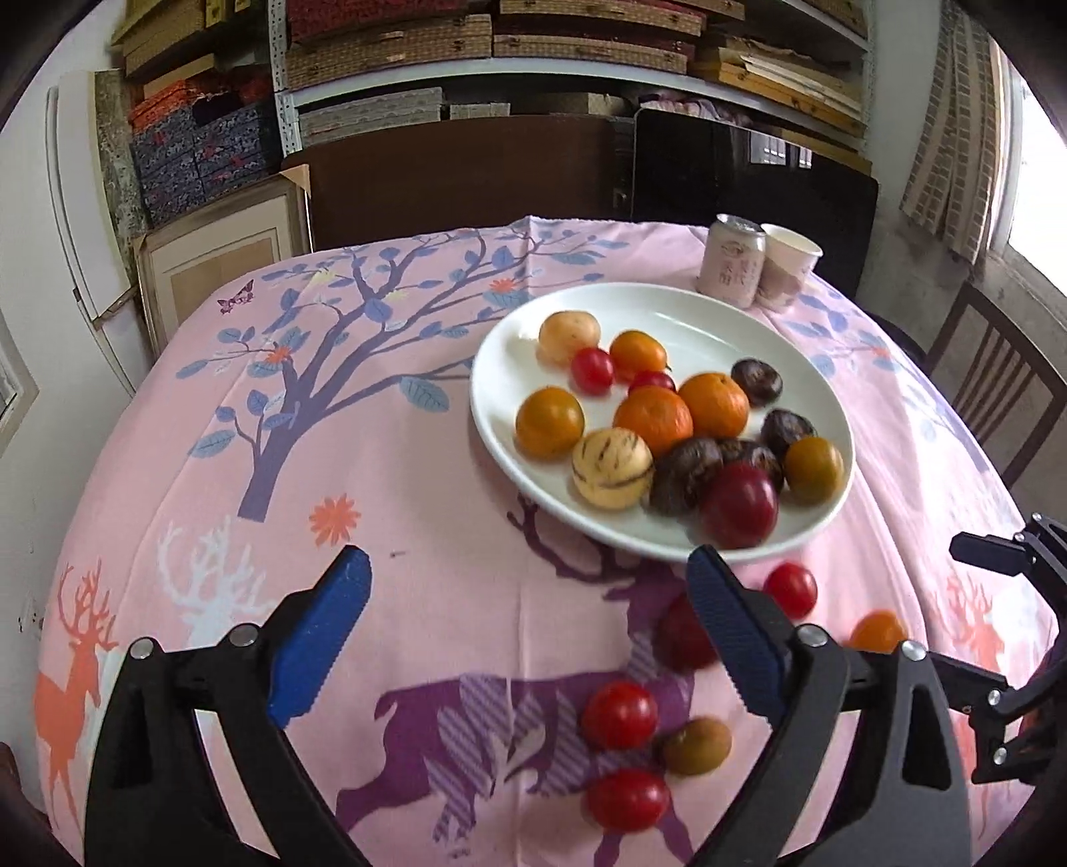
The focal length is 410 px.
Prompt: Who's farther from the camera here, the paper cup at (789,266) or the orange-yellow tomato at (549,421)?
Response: Probably the paper cup.

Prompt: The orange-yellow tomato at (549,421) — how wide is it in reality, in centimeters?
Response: The orange-yellow tomato at (549,421): about 3.8 cm.

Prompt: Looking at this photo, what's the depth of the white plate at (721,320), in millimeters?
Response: It's roughly 311 mm from the lens.

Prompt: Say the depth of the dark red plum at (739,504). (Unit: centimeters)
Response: Somewhere near 16.3 cm.

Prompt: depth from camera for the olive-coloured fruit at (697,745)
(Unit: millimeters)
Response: Depth: 116 mm.

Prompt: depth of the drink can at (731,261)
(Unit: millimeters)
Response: It's 340 mm away.

